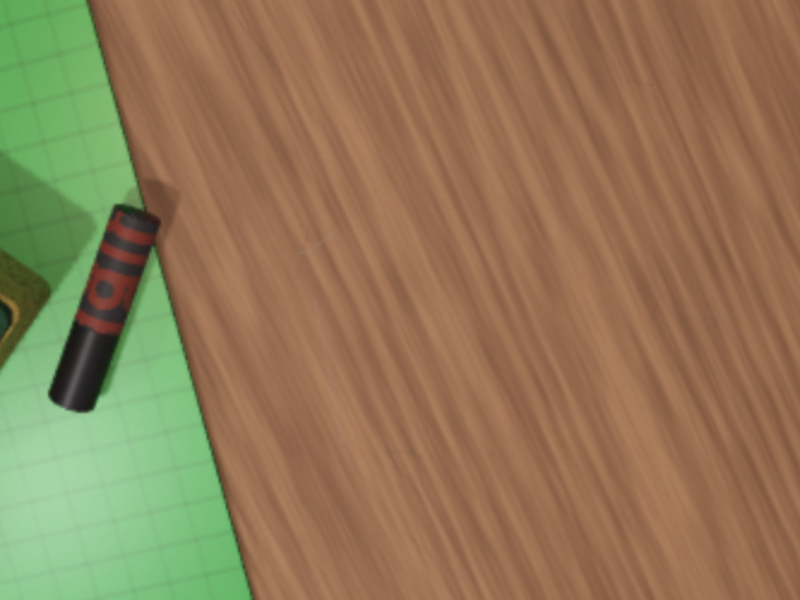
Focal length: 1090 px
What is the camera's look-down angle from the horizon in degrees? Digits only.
78
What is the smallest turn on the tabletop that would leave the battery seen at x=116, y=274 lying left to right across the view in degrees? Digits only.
69
